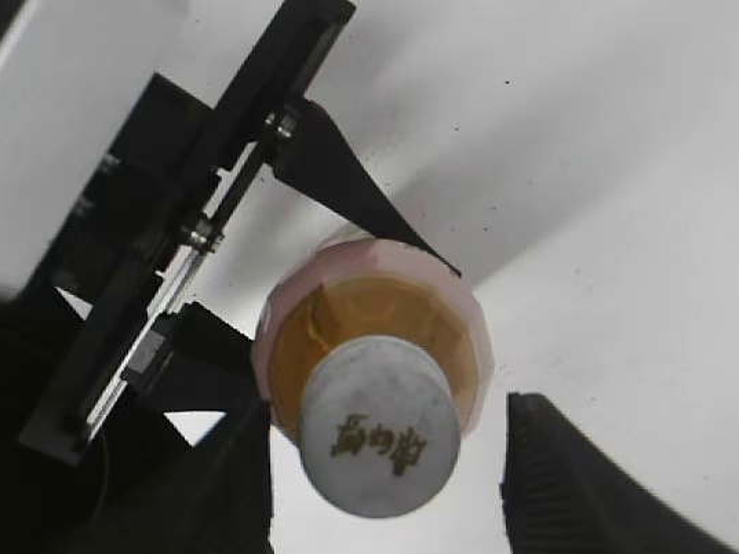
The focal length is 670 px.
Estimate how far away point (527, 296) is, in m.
0.334
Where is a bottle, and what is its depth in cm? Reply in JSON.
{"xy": [374, 350], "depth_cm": 11.4}
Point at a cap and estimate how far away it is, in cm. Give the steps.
Location: (381, 430)
Opposite edges: (379, 336), (379, 517)
Size in the image = 517 - 336 = 181 px
Actual size ≈ 3.0 cm
Depth = focal length * actual size / size in the image = 670 * 3.0 / 181 = 11.1 cm
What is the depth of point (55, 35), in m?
0.109
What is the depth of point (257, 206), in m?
0.325
